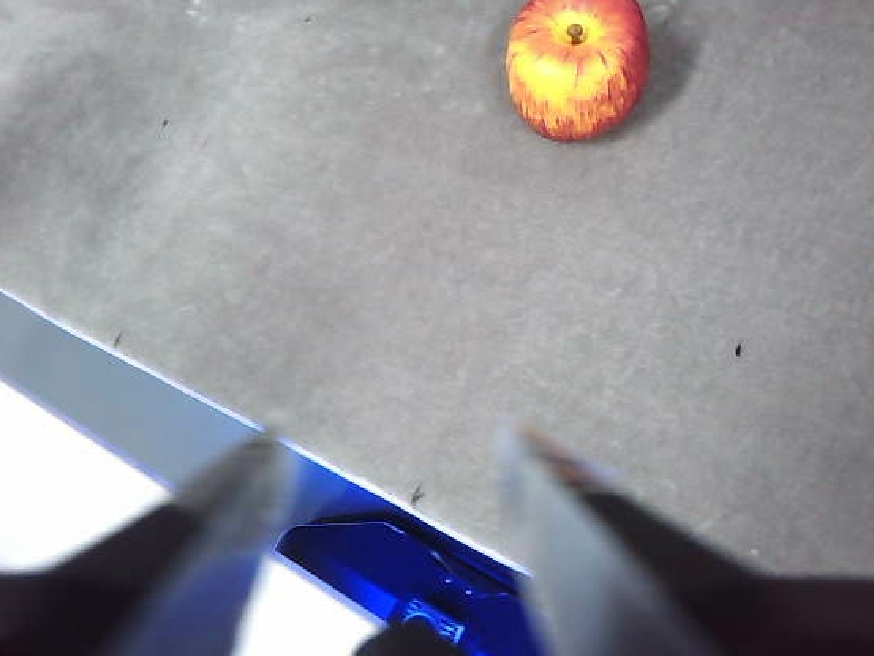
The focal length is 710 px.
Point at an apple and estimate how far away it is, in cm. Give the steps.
Pixel: (576, 57)
Edge pixels: (504, 59), (648, 59)
Span in the image = 648 - 504 = 144 px
Physical span ≈ 6.7 cm
Distance = focal length * physical span / span in the image = 710 * 6.7 / 144 = 33.0 cm
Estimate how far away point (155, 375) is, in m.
0.422
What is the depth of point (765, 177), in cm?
34.2
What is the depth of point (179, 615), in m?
0.080
